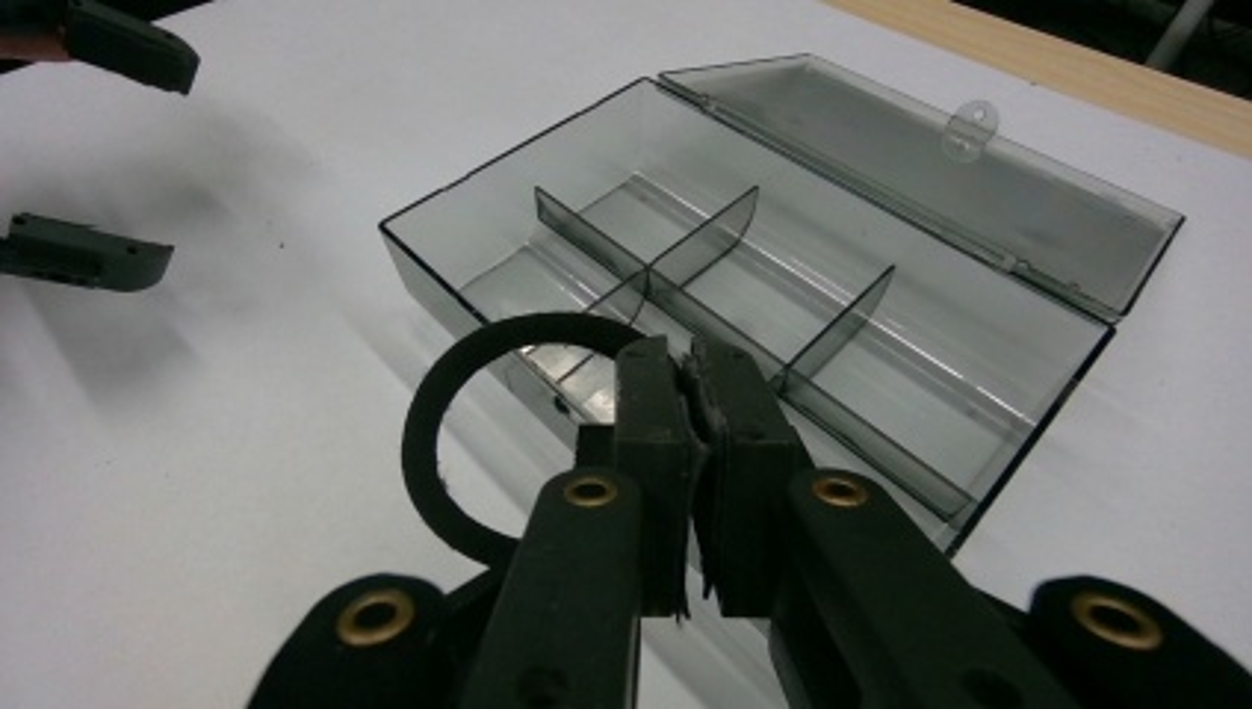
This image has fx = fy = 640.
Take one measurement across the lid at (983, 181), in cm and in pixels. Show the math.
Physical span ~ 19.6 cm
Opposite edges: (760, 62), (1150, 271)
Span in the image = sqrt((1150 - 760)**2 + (271 - 62)**2) = 442 px
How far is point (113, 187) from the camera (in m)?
0.290
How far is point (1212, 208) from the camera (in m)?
0.263
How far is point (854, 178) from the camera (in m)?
0.212
